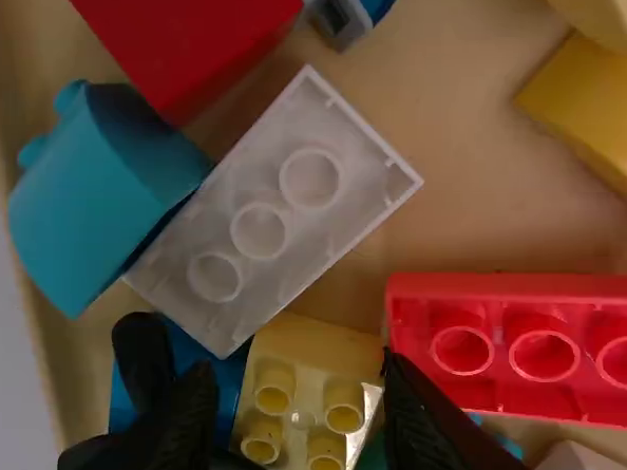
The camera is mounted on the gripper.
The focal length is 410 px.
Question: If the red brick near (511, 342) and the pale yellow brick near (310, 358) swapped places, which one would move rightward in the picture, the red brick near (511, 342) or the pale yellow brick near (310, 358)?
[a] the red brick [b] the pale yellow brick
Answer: [b] the pale yellow brick

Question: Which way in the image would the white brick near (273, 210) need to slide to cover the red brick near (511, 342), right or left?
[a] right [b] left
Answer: [a] right

